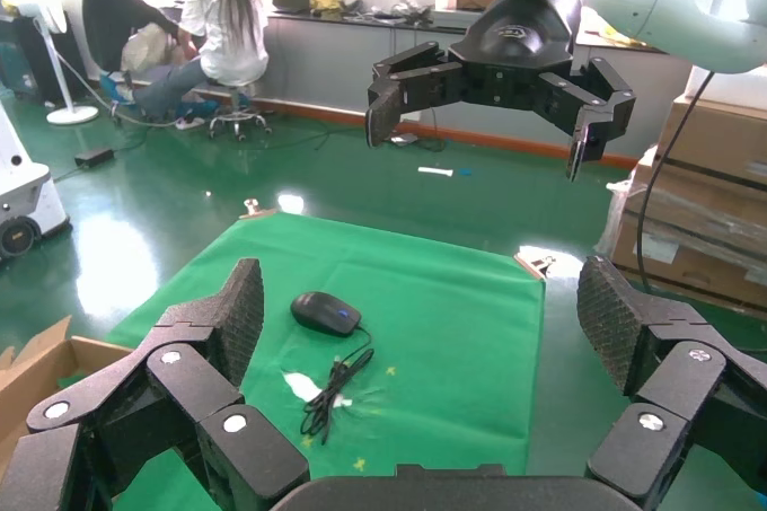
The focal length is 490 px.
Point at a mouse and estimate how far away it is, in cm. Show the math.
Location: (325, 313)
Opposite edges: (292, 302), (359, 324)
Size in pixels = √((359 - 292)² + (324 - 302)²) = 71 px
Real size ≈ 10.1 cm
Depth = focal length · real size / size in pixels = 490 · 10.1 / 71 = 69.7 cm
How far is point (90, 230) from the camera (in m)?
2.260
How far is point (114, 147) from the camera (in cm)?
298.5
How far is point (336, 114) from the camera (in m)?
3.336
